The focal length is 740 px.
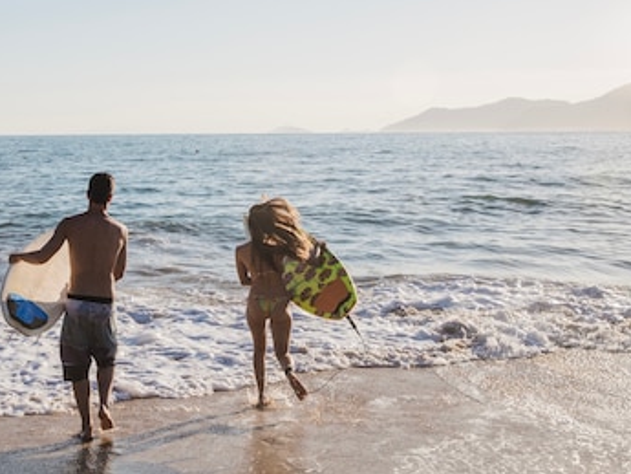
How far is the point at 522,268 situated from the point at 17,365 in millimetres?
10160

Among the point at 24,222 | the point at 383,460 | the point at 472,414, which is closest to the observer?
the point at 383,460

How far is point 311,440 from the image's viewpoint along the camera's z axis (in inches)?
217

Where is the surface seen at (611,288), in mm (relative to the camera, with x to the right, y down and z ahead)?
(4586, 783, 12337)

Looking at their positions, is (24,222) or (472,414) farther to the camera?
(24,222)

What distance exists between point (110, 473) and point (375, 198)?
24537 millimetres

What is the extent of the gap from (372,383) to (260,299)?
5.16ft

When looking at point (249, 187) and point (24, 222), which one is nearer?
point (24, 222)

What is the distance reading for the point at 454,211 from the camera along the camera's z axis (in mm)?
24596

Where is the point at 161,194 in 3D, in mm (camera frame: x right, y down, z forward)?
(-6491, -1768, 30508)

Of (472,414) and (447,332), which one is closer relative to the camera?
(472,414)

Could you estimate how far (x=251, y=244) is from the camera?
6154 millimetres

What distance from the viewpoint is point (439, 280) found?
41.9ft

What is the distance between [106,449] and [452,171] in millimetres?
43519

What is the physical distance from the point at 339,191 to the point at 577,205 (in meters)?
10.2

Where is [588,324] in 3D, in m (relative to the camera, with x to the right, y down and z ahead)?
(3.32, 1.07, 9.69)

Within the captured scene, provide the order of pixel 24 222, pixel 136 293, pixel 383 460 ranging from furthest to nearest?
pixel 24 222 → pixel 136 293 → pixel 383 460

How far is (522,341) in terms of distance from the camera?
28.7ft

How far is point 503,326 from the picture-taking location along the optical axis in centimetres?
921

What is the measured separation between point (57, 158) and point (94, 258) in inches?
2768

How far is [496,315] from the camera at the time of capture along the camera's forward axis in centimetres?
988

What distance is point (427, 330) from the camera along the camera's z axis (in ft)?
30.4

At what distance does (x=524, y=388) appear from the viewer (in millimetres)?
7016
